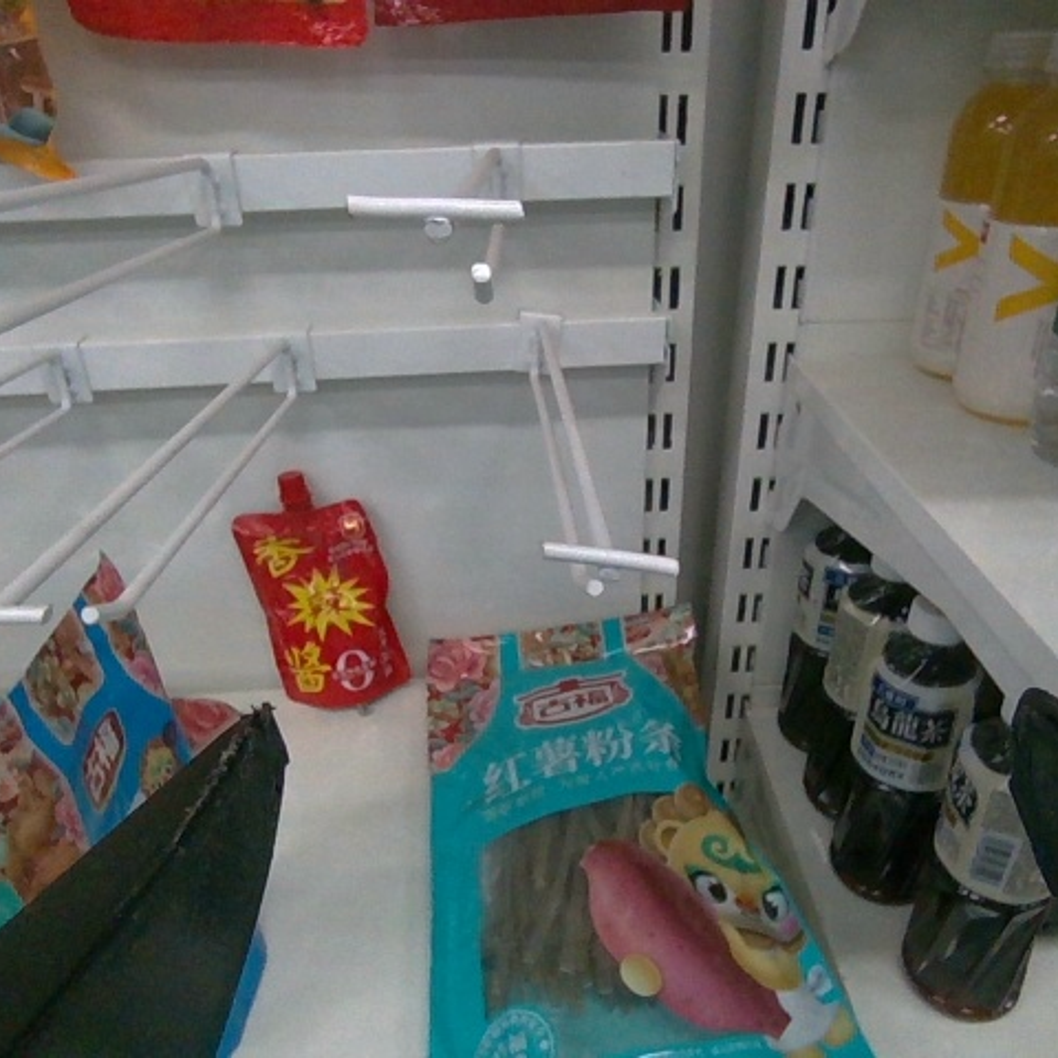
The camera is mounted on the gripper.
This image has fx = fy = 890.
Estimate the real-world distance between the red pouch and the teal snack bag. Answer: 27.6 cm
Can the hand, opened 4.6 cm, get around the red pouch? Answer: No
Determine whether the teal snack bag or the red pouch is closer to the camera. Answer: The teal snack bag
